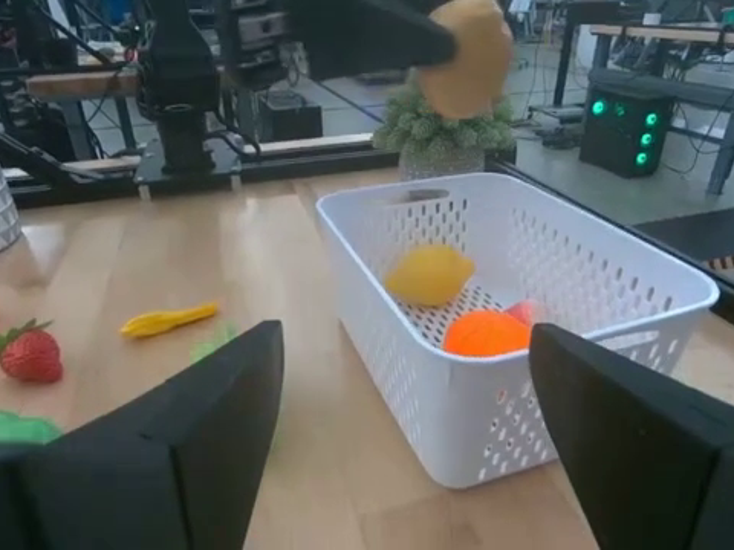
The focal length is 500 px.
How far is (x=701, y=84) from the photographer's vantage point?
3027 mm

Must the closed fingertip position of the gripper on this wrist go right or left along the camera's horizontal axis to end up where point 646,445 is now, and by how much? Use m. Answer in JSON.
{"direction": "right", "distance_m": 0.032}

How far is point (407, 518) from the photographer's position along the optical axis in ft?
0.737

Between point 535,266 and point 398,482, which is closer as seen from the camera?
point 398,482

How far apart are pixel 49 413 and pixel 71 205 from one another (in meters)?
0.370

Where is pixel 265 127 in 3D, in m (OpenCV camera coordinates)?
(-0.495, -0.718, 2.409)

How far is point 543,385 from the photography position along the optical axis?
4.05 inches

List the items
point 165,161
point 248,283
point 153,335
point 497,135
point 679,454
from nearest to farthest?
point 679,454, point 153,335, point 248,283, point 497,135, point 165,161

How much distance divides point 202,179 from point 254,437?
0.559m

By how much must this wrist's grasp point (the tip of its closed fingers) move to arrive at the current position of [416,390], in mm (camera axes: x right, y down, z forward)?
(13, 33, 111)

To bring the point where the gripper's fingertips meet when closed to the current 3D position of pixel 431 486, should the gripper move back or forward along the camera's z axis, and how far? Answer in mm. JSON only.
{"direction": "forward", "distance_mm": 130}

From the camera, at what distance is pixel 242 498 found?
3.16 inches

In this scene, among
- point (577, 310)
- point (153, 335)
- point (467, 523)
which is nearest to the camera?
point (467, 523)

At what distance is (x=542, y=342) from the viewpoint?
0.104m

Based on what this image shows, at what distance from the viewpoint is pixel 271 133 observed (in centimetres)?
243.1

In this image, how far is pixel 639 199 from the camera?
2893 millimetres

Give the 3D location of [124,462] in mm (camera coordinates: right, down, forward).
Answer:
(-24, 18, 49)

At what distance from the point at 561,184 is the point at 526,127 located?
101.9 centimetres

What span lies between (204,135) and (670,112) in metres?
3.378

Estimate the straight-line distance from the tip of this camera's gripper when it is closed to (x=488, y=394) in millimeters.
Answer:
98

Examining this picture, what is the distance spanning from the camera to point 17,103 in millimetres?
1644

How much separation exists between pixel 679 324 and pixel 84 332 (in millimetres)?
364

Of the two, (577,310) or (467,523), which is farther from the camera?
(577,310)

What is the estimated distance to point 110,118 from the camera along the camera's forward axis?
275.6cm

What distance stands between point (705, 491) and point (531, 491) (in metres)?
0.191

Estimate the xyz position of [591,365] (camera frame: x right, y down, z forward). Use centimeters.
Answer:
(3.9, 1.6, 8.7)

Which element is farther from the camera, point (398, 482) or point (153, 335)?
point (153, 335)
